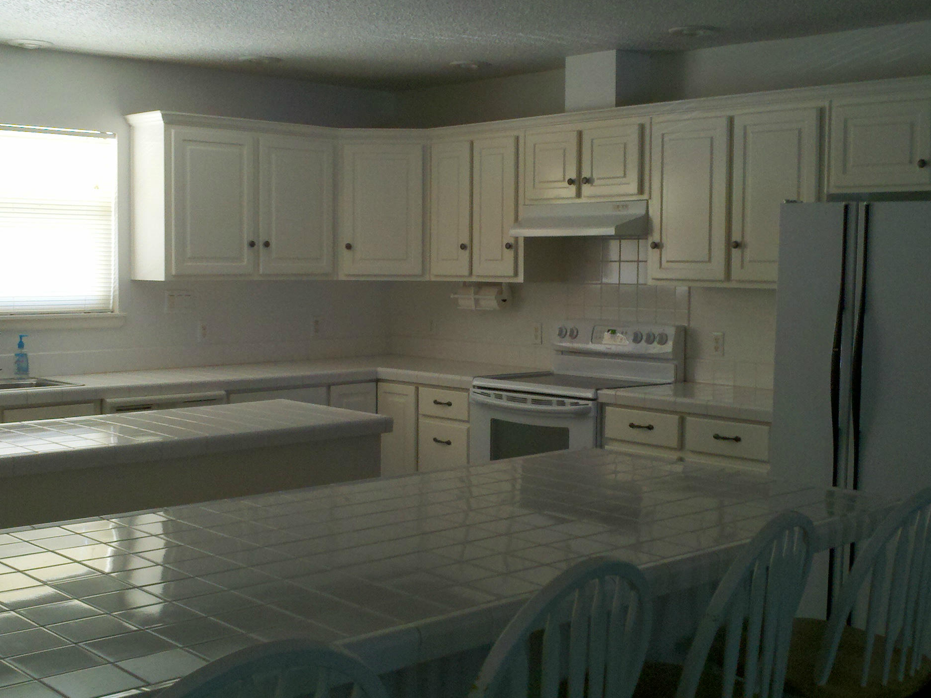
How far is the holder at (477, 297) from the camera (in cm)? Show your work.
Edge pixels: (451, 295), (510, 297)
Real size: about 32.6 cm
Size in pixels = sqrt((510 - 451)^2 + (297 - 295)^2) = 59 px
Focal length: about 1030 px
Distance from the camera = focal length * real size / size in pixels = 1030 * 32.6 / 59 = 569.1 cm
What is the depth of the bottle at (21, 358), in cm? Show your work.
Edge pixels: (21, 334), (21, 378)
Real size: about 21.4 cm
Size in pixels = 378 - 334 = 44 px
Distance from the camera = focal length * real size / size in pixels = 1030 * 21.4 / 44 = 501.0 cm
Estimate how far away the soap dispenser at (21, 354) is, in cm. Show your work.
Edge pixels: (21, 334), (21, 378)
Real size: about 21.2 cm
Size in pixels = 378 - 334 = 44 px
Distance from the camera = focal length * real size / size in pixels = 1030 * 21.2 / 44 = 496.3 cm
